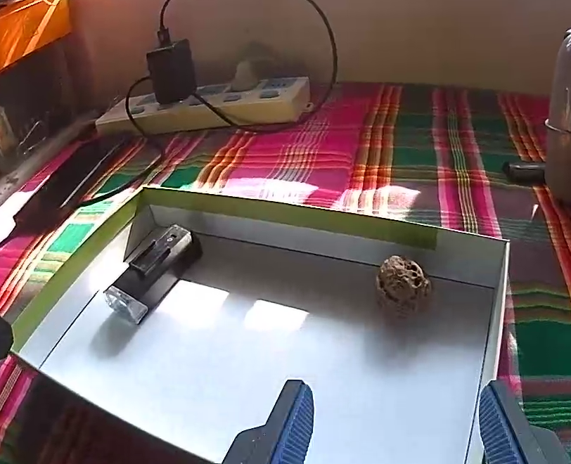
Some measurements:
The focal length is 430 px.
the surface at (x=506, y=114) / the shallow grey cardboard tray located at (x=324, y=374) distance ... 36 centimetres.
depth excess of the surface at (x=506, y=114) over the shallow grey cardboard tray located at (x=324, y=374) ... 21 centimetres.
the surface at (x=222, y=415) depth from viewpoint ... 19 centimetres.
